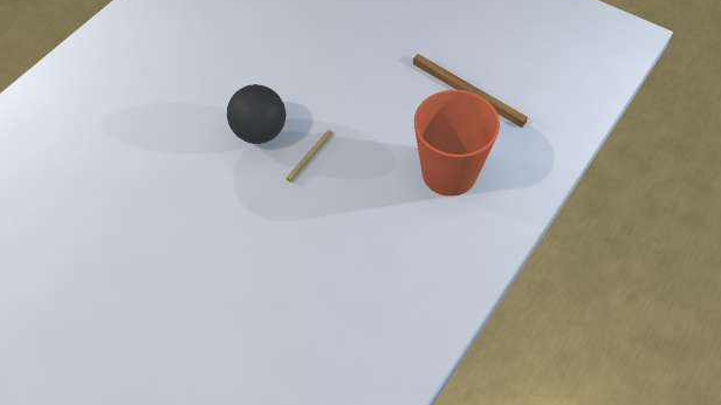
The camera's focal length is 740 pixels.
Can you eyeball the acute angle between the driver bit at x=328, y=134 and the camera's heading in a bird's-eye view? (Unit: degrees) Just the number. 36
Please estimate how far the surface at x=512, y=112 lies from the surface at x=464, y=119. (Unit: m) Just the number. 0.089
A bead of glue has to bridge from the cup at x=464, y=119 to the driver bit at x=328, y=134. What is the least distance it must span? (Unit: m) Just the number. 0.111
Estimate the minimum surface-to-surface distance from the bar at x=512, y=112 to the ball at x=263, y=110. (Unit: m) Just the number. 0.179
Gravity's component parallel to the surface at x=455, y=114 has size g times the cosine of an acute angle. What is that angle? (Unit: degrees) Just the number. 9
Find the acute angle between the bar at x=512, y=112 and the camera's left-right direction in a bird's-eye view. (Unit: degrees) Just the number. 39
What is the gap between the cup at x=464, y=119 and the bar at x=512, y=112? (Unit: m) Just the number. 0.073
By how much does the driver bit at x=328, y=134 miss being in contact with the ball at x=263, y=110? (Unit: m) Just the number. 0.039
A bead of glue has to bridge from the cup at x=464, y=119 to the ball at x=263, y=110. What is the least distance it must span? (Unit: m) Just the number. 0.156
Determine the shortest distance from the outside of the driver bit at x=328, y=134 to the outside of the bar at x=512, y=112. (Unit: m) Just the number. 0.148
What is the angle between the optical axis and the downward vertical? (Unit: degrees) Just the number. 33
